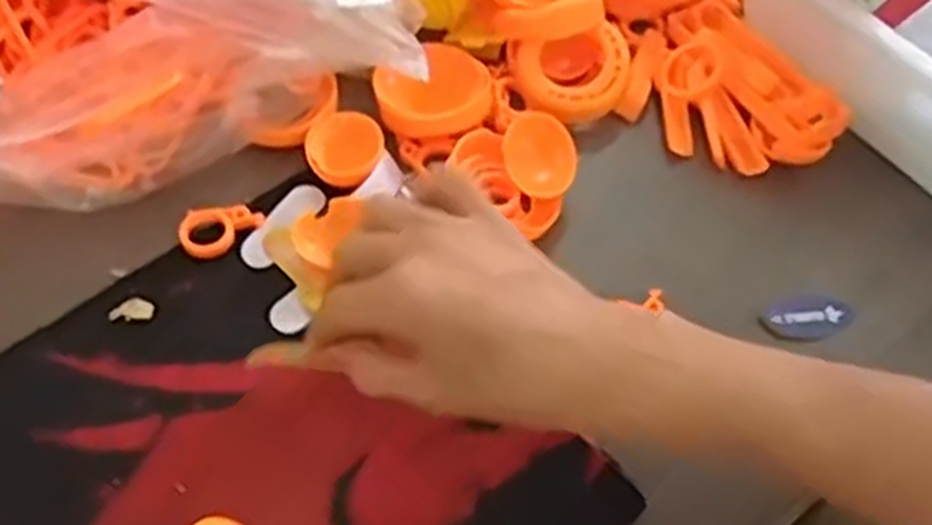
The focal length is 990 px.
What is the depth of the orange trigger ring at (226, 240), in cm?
45.2
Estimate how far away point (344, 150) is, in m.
0.466
